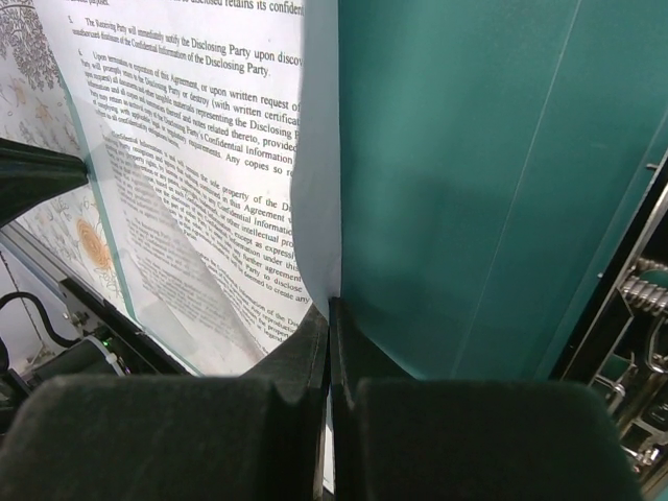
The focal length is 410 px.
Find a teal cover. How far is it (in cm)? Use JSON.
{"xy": [504, 127], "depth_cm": 9.1}
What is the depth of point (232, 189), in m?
0.157
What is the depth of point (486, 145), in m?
0.095
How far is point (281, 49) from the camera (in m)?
0.116
